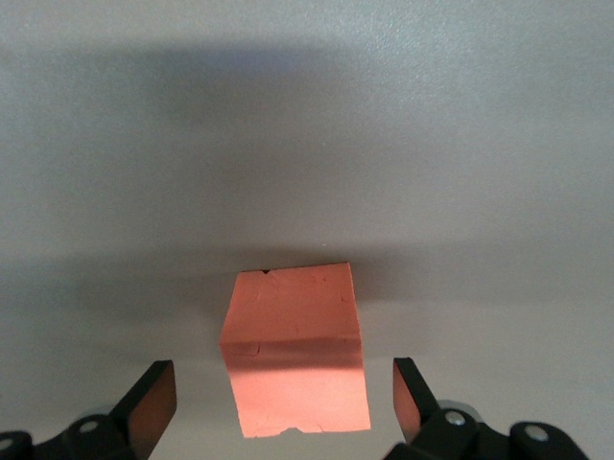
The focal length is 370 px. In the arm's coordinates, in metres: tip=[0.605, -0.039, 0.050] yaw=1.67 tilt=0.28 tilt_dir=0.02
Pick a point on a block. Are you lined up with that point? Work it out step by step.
Block: at (296, 375)
Where the gripper would land: (284, 366)
Error right in the picture: about 0.006 m
Error up in the picture: about 0.000 m
Picture right, in the arm's axes = (cos(yaw), sin(yaw)) = (cos(1.67), sin(1.67)) = (-0.099, 0.995)
Picture up, in the arm's axes = (-sin(yaw), cos(yaw)) = (-0.995, -0.099)
Move = error right * picture right + error up * picture up = 0.006 * (-0.099, 0.995) + 0.000 * (-0.995, -0.099) = (-0.001, 0.006) m
Goal = tip + move = (0.605, -0.039) + (-0.001, 0.006) = (0.604, -0.033) m
Distance to move = sqrt((-0.001)^2 + 0.006^2) = 0.006 m
Lined up (within 0.02 m)? 0.006 < 0.02, so yes
